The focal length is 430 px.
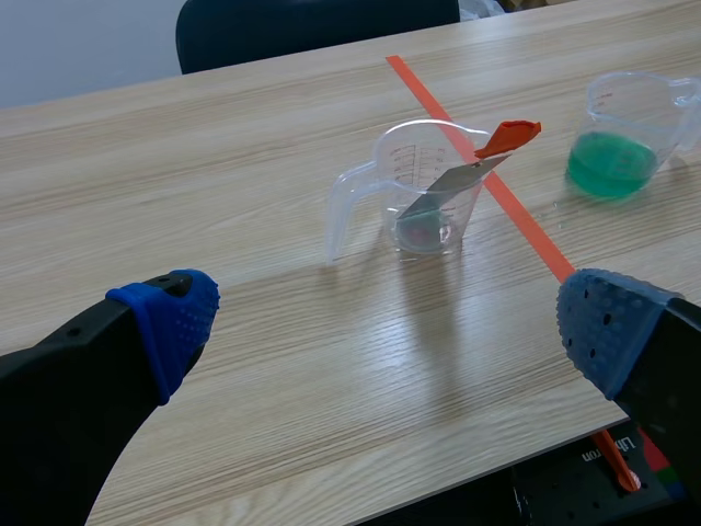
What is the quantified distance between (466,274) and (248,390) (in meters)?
0.199

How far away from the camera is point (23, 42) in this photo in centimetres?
64.8

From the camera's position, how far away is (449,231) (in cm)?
35.1

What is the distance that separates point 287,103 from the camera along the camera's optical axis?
0.542 meters

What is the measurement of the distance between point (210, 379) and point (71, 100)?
1.571 ft

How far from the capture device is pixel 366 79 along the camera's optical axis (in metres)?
0.570

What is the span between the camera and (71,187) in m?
0.458

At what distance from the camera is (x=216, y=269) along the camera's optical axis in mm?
382

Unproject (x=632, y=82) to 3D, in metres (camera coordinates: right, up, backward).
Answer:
(0.261, 0.178, -0.400)

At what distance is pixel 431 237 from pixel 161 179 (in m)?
0.299

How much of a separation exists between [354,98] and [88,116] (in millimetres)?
338

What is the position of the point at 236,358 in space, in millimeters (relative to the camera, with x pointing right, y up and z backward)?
(-90, -66, -327)

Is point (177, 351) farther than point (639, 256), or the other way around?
point (639, 256)

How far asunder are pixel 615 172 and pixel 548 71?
9.87 inches

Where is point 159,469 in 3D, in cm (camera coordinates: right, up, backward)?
(-12.8, -13.0, -28.0)

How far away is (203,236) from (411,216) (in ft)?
0.657

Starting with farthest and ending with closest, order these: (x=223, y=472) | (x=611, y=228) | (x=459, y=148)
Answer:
1. (x=611, y=228)
2. (x=459, y=148)
3. (x=223, y=472)

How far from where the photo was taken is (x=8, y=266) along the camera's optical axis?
0.392m

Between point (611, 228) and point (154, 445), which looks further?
point (611, 228)

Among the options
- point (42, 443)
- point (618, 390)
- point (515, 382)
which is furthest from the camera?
point (515, 382)

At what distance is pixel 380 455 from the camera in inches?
11.05

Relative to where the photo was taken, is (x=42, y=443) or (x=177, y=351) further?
(x=177, y=351)

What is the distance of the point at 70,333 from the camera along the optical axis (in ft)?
0.240
